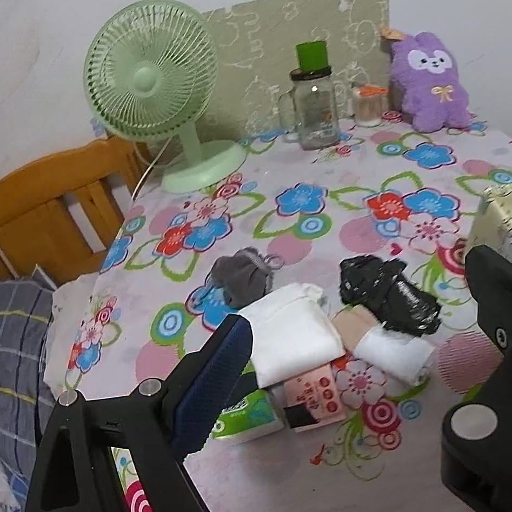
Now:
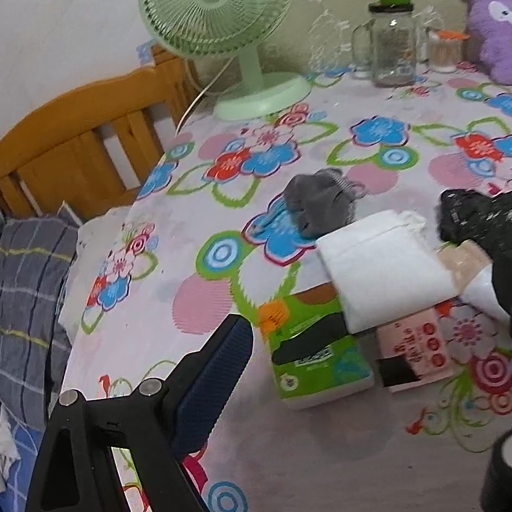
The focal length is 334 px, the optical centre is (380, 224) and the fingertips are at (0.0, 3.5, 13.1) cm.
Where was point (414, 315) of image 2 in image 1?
[312, 371]
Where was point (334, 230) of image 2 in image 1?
[252, 302]
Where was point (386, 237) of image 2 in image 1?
[288, 308]
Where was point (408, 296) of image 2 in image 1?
[305, 357]
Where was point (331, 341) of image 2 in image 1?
[246, 394]
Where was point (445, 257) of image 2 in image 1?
[338, 322]
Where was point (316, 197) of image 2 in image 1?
[234, 276]
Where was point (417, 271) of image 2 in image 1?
[312, 336]
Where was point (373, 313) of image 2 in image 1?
[277, 371]
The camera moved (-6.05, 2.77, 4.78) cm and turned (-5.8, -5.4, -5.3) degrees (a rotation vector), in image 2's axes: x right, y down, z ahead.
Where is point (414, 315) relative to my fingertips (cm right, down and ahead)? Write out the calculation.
Same point in image 1: (312, 371)
Lens distortion: too large to triangulate
Depth by eye: about 20.8 cm
Right of the camera: about 2.2 cm
Down from the camera: about 5.8 cm
From the fingertips = (right, down, depth) - fingertips = (2.2, 5.8, 20.8) - (0.0, 3.5, 13.1) = (2.2, 2.3, 7.7) cm
Between the fingers? no
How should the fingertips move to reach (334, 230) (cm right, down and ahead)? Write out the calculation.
Same point in image 1: (252, 302)
Lens distortion: too large to triangulate
Depth by eye: about 24.3 cm
Right of the camera = (x - centre x) * depth / focal length = (334 - 380) * 24.3 / 334 = -3.3 cm
Down from the camera = (y - centre y) * depth / focal length = (230 - 224) * 24.3 / 334 = 0.4 cm
From the fingertips = (right, down, depth) - fingertips = (-3.3, 0.4, 24.3) - (0.0, 3.5, 13.1) = (-3.3, -3.1, 11.2) cm
Between the fingers? no
